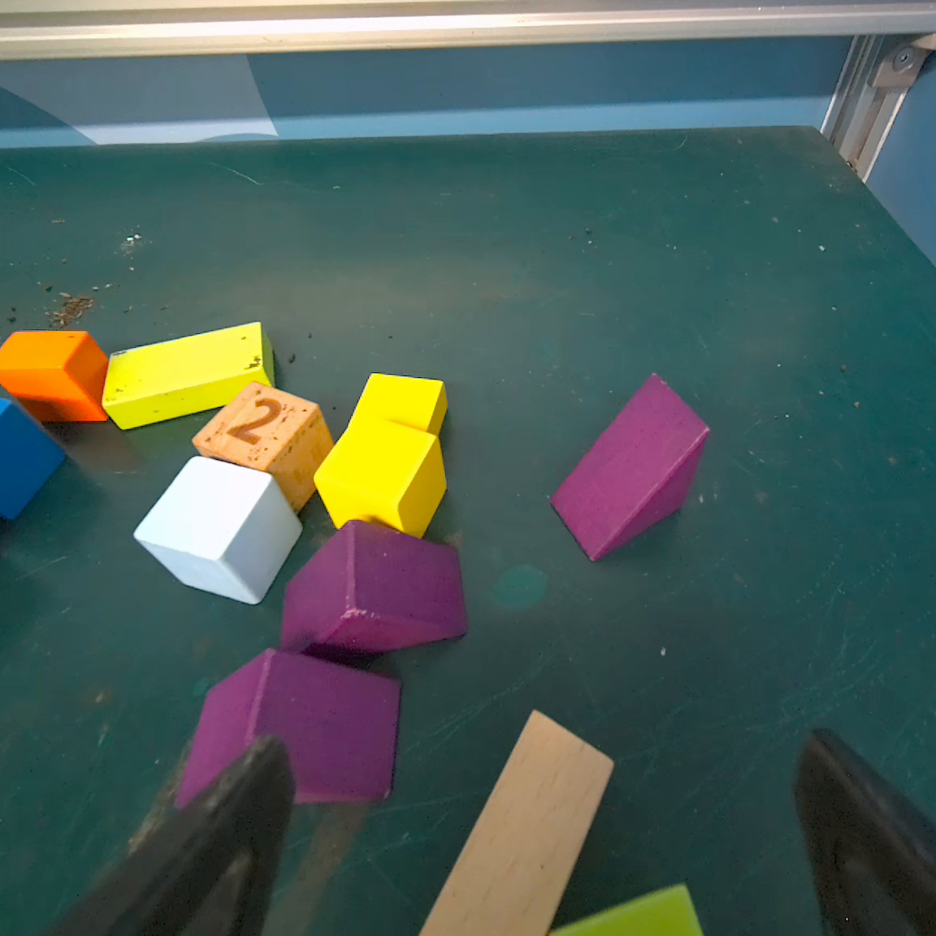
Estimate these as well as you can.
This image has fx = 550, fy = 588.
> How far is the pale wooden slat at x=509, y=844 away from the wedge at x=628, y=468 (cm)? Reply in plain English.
The actual distance between the pale wooden slat at x=509, y=844 and the wedge at x=628, y=468 is close to 10.8 cm.
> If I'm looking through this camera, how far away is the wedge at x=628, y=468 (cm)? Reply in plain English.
Seen from the camera, the wedge at x=628, y=468 lies at a depth of 18.7 cm.
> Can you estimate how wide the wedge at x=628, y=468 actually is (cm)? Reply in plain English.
In reality, the wedge at x=628, y=468 is 3.6 cm wide.
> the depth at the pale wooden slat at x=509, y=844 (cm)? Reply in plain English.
Measured from the camera, the pale wooden slat at x=509, y=844 is 13.1 cm away.
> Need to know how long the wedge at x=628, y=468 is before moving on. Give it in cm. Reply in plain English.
Tip to tip, the wedge at x=628, y=468 measures about 5.8 cm.
